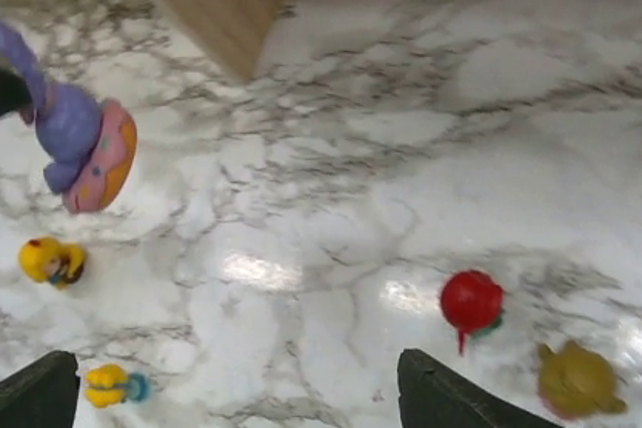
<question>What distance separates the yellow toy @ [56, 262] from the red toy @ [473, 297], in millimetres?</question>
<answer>332 mm or so.</answer>
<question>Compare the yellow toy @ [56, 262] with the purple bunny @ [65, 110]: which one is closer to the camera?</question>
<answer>The purple bunny.</answer>
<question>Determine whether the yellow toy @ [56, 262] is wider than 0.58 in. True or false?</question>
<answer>True.</answer>
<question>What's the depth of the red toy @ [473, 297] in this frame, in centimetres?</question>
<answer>I'd estimate 32.6 cm.</answer>
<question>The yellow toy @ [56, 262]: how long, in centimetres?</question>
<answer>Around 5.5 cm, longest side.</answer>
